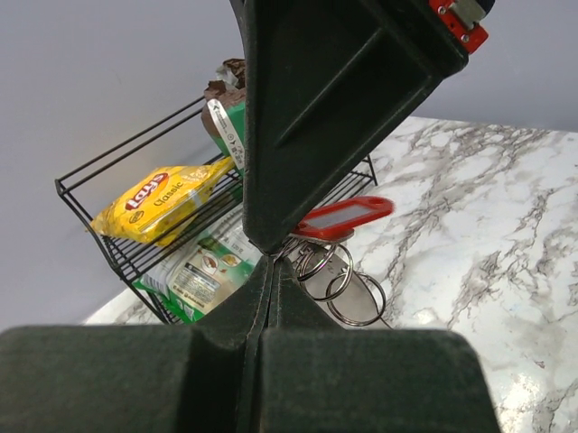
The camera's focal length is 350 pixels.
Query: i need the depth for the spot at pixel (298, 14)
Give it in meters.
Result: Looks like 0.111 meters.
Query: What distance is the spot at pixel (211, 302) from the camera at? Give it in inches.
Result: Roughly 19.3 inches.
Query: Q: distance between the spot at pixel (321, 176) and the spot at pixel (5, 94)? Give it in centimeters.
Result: That's roughly 57.7 centimeters.
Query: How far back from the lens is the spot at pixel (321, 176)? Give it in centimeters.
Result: Somewhere near 12.1 centimeters.
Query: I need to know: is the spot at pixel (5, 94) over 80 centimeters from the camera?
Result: No.
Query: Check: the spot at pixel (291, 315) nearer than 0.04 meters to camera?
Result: No.
